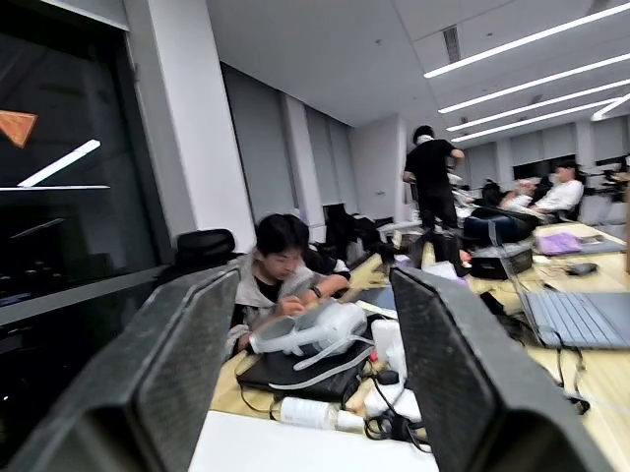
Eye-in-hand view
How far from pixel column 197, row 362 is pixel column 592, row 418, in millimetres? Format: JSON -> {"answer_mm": 575}
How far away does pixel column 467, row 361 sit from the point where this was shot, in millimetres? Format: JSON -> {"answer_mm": 57}
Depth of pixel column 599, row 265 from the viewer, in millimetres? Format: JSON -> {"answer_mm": 1075}
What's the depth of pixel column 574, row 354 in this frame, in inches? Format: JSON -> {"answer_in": 22}
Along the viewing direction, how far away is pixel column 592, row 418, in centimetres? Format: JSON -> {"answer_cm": 41}
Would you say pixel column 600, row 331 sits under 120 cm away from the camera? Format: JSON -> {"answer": true}
